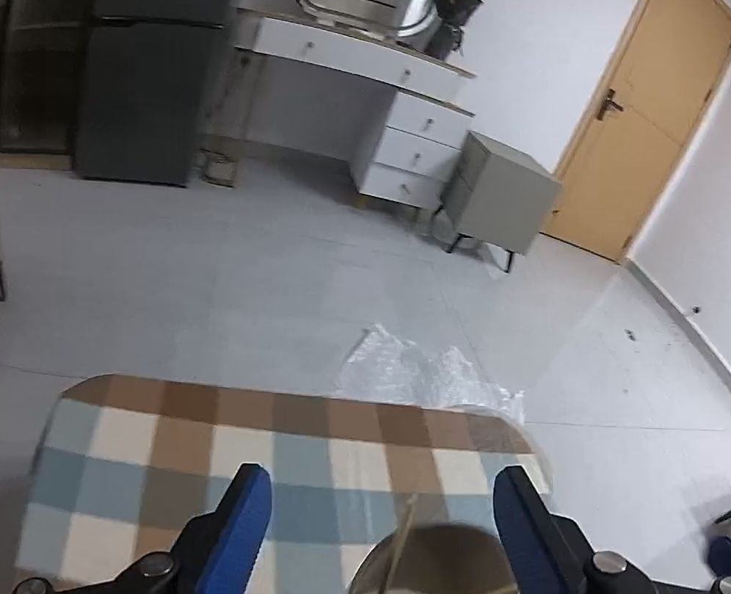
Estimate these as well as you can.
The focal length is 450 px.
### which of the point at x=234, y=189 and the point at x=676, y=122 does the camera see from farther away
The point at x=676, y=122

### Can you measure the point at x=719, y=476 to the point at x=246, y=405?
1.77 m

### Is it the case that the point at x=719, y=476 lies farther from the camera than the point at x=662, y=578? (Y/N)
Y

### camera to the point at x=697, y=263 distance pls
2.34 m

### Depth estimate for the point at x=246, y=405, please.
0.48 m

